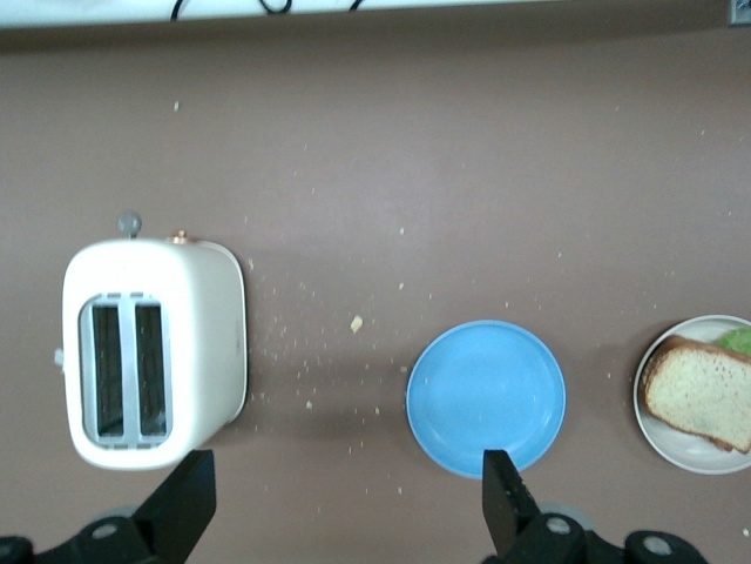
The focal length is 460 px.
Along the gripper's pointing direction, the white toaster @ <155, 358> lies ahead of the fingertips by 28.3 centimetres.
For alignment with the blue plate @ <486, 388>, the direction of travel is right.
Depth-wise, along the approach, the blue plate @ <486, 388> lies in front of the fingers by 41.1 centimetres.
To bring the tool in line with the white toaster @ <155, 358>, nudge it left.
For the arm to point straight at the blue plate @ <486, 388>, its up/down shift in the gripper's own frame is 10.4 centimetres down.
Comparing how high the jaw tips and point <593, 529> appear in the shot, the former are higher.
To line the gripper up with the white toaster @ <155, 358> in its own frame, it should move 21.3 centimetres to the left and 3.4 centimetres down.
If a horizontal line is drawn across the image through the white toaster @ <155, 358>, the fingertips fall below it.
